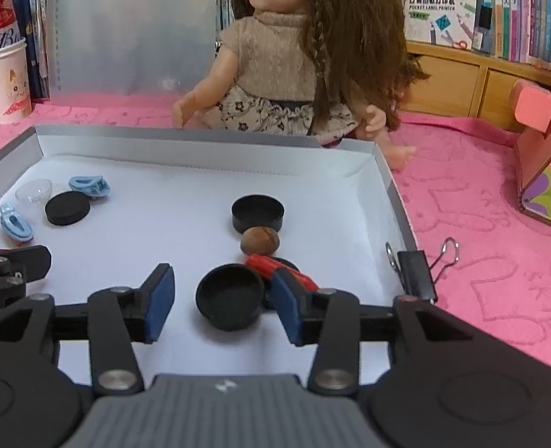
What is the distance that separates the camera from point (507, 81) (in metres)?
0.365

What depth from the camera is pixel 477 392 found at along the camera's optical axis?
0.176ft

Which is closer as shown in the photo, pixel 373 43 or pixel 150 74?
pixel 373 43

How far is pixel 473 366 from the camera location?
0.061 meters

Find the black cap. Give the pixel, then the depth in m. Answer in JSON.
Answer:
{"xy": [230, 296], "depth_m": 0.183}

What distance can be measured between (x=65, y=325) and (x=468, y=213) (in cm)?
28.7

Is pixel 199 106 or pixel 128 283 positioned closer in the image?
pixel 128 283

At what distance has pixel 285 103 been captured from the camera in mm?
325

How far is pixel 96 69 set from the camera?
38.4cm

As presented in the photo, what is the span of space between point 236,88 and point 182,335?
24.1cm

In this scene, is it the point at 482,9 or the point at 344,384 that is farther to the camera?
the point at 482,9

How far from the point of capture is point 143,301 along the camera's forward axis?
0.095 meters

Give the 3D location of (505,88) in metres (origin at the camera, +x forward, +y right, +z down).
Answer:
(0.369, 0.289, -0.152)

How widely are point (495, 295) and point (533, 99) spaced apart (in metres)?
0.180

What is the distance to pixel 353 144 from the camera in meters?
0.275

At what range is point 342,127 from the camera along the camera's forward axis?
12.80 inches

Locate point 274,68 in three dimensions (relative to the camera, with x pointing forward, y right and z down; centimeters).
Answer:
(30.5, 0.1, -13.5)

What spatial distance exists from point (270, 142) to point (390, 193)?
99 mm
